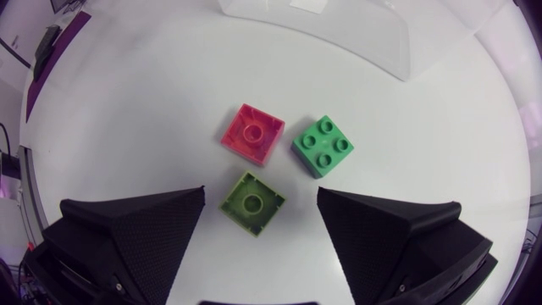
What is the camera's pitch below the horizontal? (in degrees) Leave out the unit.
78
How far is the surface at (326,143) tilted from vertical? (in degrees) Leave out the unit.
88
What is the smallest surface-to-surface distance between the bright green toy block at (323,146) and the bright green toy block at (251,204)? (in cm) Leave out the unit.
2.4
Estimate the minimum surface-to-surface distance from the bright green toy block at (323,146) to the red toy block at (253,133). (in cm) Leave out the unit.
1.0
